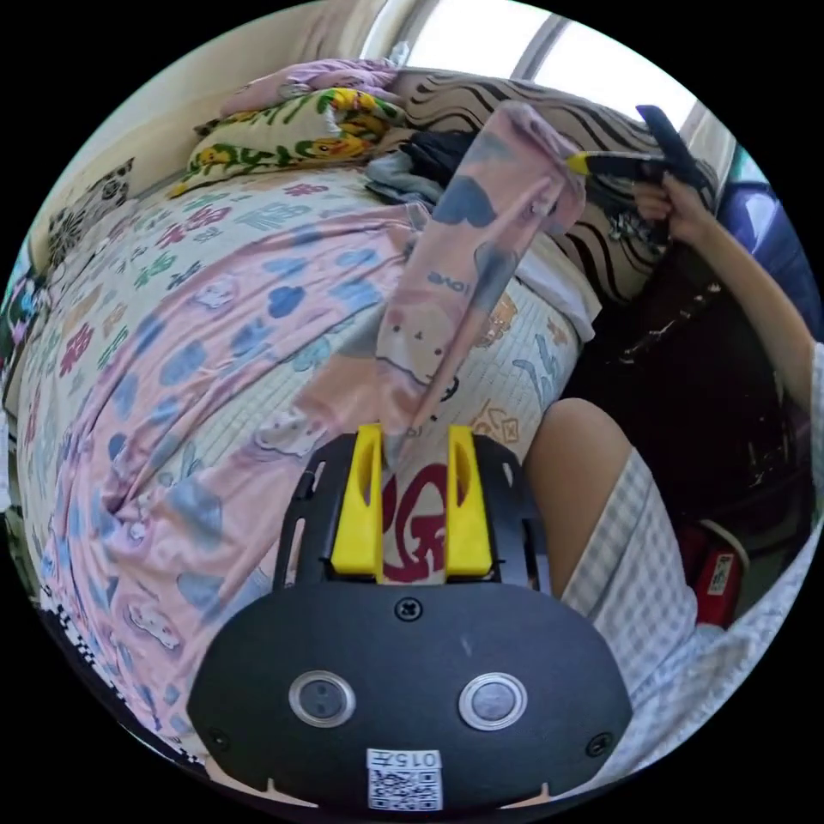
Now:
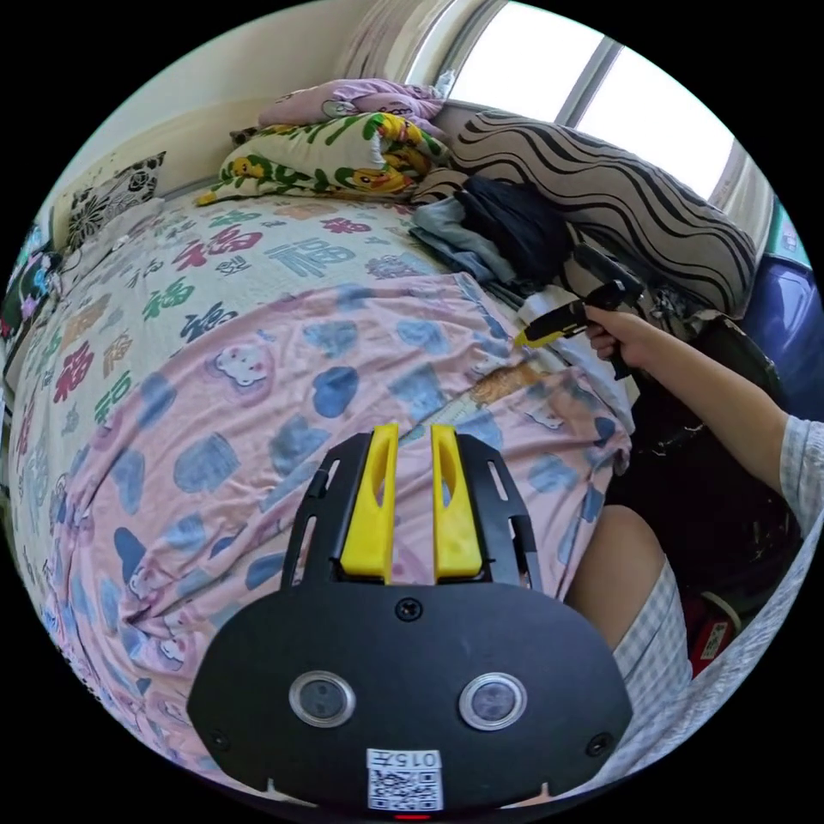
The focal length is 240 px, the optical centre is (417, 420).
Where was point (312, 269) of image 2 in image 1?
[273, 224]
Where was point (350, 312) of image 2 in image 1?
[302, 247]
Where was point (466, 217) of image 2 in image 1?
[414, 166]
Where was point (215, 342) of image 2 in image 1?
[194, 284]
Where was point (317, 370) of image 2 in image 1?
[271, 287]
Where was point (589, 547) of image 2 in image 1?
[541, 432]
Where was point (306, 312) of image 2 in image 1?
[266, 252]
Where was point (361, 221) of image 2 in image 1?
[321, 184]
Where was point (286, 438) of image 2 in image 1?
[245, 333]
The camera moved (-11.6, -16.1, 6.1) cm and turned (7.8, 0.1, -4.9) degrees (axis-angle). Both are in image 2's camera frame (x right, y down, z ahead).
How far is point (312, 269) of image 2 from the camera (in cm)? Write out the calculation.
Match in image 1: (273, 224)
Lens distortion: too large to triangulate
Estimated depth ≈ 52.5 cm
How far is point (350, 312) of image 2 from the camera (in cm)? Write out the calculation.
Match in image 1: (302, 247)
Lens distortion: too large to triangulate
Estimated depth ≈ 46.6 cm
